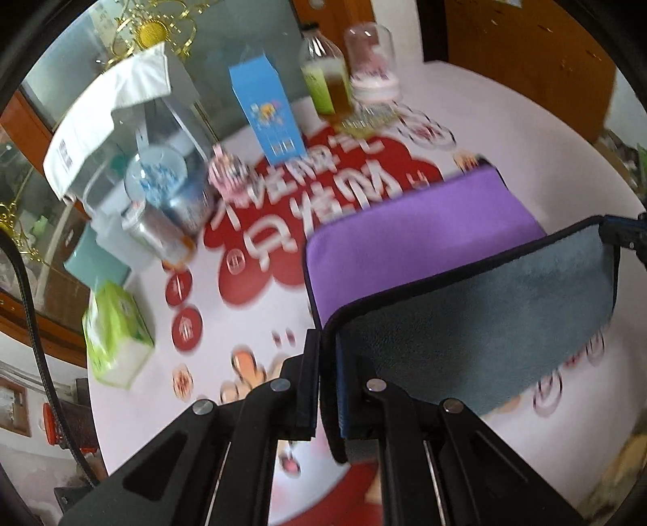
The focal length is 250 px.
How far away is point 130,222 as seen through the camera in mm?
232

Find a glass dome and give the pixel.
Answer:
(370, 61)

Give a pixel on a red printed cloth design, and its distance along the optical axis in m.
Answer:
[324, 211], 0.299 m

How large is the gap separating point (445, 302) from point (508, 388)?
97 millimetres

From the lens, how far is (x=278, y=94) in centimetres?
26.3

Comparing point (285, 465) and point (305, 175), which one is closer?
point (285, 465)

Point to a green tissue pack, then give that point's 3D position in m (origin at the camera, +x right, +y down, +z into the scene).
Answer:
(117, 336), at (-0.257, 0.079, 0.228)

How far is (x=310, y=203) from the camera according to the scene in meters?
0.310

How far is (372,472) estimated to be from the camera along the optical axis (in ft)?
0.527

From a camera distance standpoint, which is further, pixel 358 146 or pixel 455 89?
pixel 455 89

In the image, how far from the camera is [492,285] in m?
0.131

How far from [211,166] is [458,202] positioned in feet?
1.008

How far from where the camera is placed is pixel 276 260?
283mm

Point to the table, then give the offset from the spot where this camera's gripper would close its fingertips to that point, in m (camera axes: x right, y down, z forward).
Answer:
[506,130], offset (0.332, -0.293, 0.168)

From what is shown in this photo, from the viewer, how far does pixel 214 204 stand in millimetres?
364

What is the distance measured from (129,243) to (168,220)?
0.107 meters

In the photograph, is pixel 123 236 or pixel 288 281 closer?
pixel 288 281

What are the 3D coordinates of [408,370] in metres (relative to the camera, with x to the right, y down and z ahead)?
(0.051, 0.057, 0.134)

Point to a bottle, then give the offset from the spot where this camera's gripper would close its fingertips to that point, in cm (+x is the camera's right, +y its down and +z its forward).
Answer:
(326, 77), offset (0.7, -35.0, 17.9)

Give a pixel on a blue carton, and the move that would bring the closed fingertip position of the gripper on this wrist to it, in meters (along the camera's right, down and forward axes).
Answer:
[267, 109], offset (-0.074, -0.259, 0.151)

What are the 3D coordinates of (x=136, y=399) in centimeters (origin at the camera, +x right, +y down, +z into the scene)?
(-26.2, 17.7, 24.4)

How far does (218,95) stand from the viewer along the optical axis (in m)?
0.450

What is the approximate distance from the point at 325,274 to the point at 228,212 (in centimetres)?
19.3
